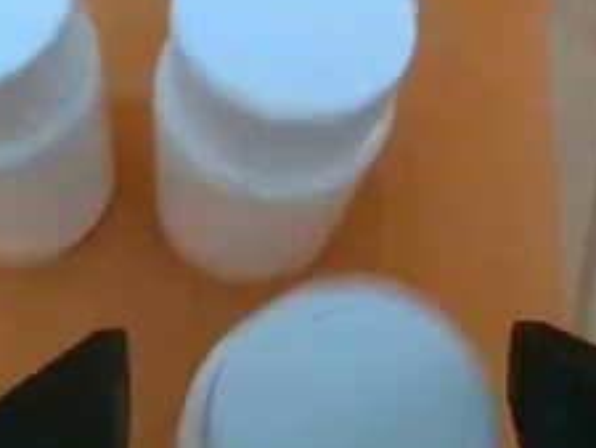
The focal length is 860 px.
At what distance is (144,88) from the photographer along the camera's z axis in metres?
0.195

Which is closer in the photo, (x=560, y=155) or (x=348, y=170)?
(x=348, y=170)

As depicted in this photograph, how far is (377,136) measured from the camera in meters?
0.135

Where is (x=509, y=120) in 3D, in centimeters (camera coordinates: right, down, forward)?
(5.0, -2.5, 20.7)

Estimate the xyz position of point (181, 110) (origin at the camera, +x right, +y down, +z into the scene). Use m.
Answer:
(-0.018, -0.018, 0.131)

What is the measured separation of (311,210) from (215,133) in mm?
25

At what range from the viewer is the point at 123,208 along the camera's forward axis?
184 millimetres

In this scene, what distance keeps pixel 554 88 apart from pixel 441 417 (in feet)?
0.424

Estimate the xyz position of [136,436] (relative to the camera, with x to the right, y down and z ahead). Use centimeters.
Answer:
(-3.2, 4.2, 16.8)

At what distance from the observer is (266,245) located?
6.23 inches

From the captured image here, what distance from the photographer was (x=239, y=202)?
0.139 m

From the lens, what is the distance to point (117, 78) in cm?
19.5

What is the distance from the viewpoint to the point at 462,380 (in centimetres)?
10.7

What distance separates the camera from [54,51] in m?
0.119

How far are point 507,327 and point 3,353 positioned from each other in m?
0.106

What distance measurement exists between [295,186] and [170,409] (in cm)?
6.3

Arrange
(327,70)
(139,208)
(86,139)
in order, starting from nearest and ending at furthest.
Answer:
(327,70) → (86,139) → (139,208)

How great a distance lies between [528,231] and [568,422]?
10.9 centimetres

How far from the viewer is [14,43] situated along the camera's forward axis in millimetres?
116

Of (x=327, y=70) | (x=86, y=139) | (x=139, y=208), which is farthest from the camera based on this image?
(x=139, y=208)

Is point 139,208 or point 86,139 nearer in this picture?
point 86,139

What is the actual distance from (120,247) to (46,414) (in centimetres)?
10.4
